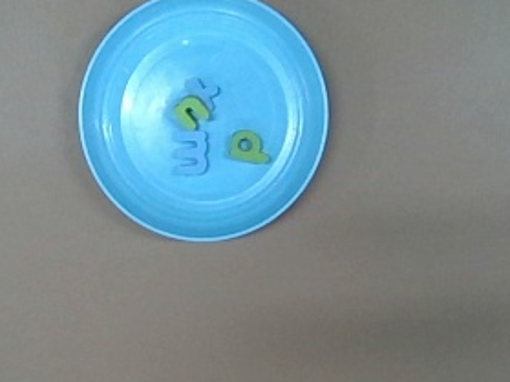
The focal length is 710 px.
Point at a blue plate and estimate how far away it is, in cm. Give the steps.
Position in the image: (205, 103)
Edge pixels: (79, 115), (328, 115)
Size in the image = 328 − 79 = 249 px
Real size ≈ 19.9 cm
Distance from the camera = focal length × real size / size in the image = 710 × 19.9 / 249 = 56.7 cm
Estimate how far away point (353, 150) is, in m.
0.59
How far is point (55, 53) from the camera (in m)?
0.58
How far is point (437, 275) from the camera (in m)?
0.60
